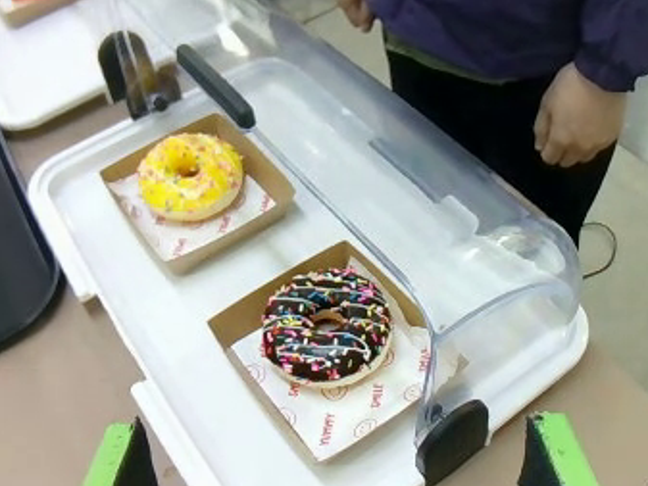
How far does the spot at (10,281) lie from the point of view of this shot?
58.8 cm
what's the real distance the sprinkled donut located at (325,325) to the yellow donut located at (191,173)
21.6 cm
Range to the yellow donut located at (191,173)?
62.2 cm
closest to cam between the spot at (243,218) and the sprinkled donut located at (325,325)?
the sprinkled donut located at (325,325)
